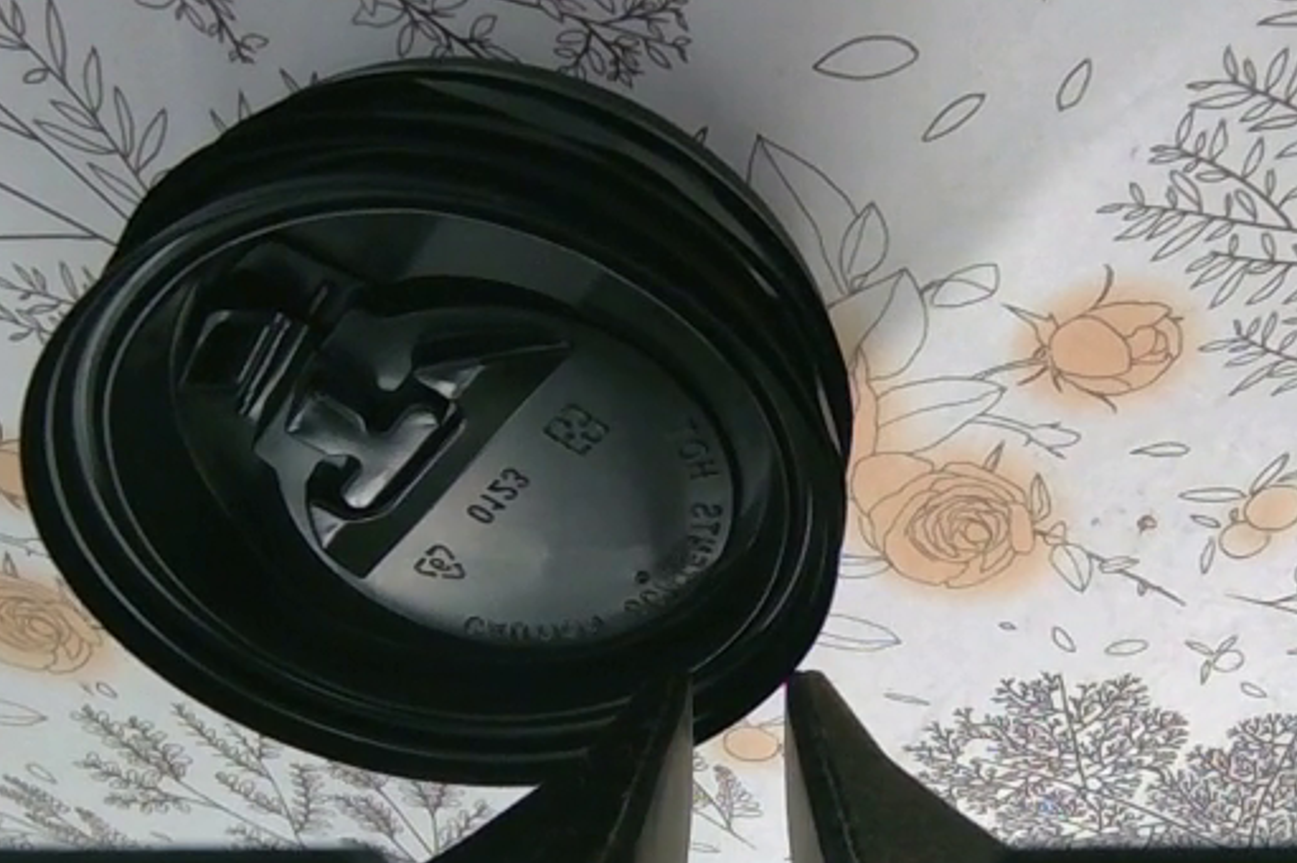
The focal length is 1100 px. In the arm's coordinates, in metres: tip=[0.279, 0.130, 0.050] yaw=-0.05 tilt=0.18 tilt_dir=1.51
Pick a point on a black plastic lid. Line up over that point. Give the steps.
Black plastic lid: at (442, 506)
Spot straight below the gripper: (743, 663)
Gap right in the picture ≈ -0.039 m
Gap up in the picture ≈ 0.022 m
Picture right, in the arm's axes = (cos(yaw), sin(yaw)) = (cos(-0.05), sin(-0.05)) = (0.999, -0.050)
Picture up, in the arm's axes = (-sin(yaw), cos(yaw)) = (0.050, 0.999)
Move = gap right × picture right + gap up × picture up = -0.039 × (0.999, -0.050) + 0.022 × (0.050, 0.999) = (-0.038, 0.024) m
Target = tip + move = (0.279, 0.130) + (-0.038, 0.024) = (0.241, 0.154) m
Distance to move = √((-0.038)² + 0.024²) = 0.045 m
Lined up before the move (within 0.02 m)? 0.045 ≥ 0.02, so no
